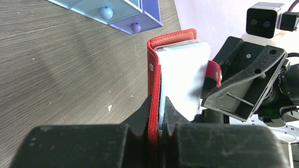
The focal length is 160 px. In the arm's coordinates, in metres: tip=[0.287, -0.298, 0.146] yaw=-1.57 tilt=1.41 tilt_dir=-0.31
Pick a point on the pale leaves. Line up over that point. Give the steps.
Pale leaves: at (185, 73)
Where the gripper would land: (67, 109)
Gap right in the image ≈ 0.012 m
Gap up in the image ≈ 0.024 m
Image right, in the arm's axes = (cos(yaw), sin(yaw)) = (cos(-1.57), sin(-1.57)) = (0.001, -1.000)
Image up, in the arm's axes = (-sin(yaw), cos(yaw)) = (1.000, 0.001)
Move = gap right × image right + gap up × image up = 0.012 × (0.001, -1.000) + 0.024 × (1.000, 0.001) = (0.024, -0.012) m
Goal = tip + move = (0.287, -0.298) + (0.024, -0.012) = (0.311, -0.310) m
Distance to move = √(0.024² + (-0.012)²) = 0.027 m
Lined up before moving (within 0.02 m)? 0.027 ≥ 0.02, so no
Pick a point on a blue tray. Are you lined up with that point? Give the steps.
Blue tray: at (86, 6)
Where the gripper would land: (67, 109)
Gap right in the image ≈ -0.019 m, ignoring height (the point only appears right of the landing spot because of the viewpoint)
Gap up in the image ≈ 0.138 m
Image right, in the arm's axes = (cos(yaw), sin(yaw)) = (cos(-1.57), sin(-1.57)) = (0.001, -1.000)
Image up, in the arm's axes = (-sin(yaw), cos(yaw)) = (1.000, 0.001)
Move = gap right × image right + gap up × image up = -0.019 × (0.001, -1.000) + 0.138 × (1.000, 0.001) = (0.138, 0.019) m
Goal = tip + move = (0.287, -0.298) + (0.138, 0.019) = (0.425, -0.279) m
Distance to move = √(0.138² + 0.019²) = 0.139 m
Lined up (within 0.02 m)? 0.139 ≥ 0.02, so no
